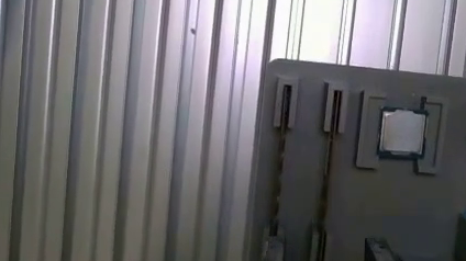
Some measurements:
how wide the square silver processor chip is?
3.3 cm
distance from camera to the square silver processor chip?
32.1 cm
